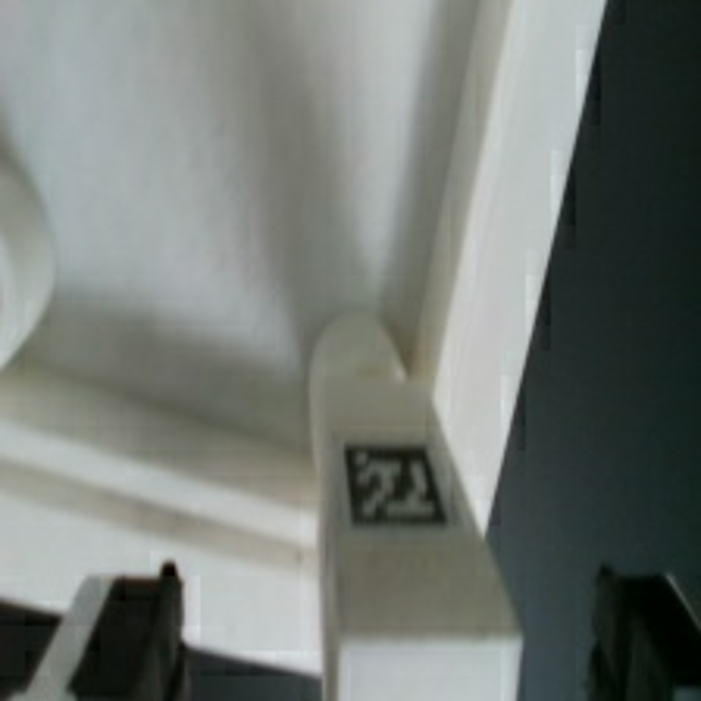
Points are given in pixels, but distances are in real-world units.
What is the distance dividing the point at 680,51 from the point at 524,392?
0.282 feet

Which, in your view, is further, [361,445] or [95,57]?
[95,57]

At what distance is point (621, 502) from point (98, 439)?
19.6 cm

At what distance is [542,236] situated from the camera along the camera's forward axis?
0.488ft

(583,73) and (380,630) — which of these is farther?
(583,73)

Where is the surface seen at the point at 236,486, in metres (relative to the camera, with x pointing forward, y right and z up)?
(0.151, -0.036, -0.024)

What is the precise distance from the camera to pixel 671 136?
179 millimetres

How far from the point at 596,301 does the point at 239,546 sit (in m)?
0.14

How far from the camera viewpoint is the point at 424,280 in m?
0.17

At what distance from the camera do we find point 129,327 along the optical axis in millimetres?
160

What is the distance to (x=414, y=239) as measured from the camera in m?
0.17

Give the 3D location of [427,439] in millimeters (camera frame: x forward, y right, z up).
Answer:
(119, 17, -13)

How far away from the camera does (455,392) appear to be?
0.15 m

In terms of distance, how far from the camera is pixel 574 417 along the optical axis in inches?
7.67

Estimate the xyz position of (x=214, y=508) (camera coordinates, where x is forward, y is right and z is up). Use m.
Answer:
(0.149, -0.042, -0.028)

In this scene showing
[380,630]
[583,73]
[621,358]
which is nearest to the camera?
[380,630]

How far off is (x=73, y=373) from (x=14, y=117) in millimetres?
47

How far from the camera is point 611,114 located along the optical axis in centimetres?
17.4

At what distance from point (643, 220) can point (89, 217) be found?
0.626 feet

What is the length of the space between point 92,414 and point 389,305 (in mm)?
97

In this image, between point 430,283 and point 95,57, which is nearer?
point 95,57

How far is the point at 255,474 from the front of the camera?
159 mm

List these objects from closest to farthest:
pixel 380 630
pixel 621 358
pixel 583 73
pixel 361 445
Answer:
1. pixel 380 630
2. pixel 361 445
3. pixel 583 73
4. pixel 621 358
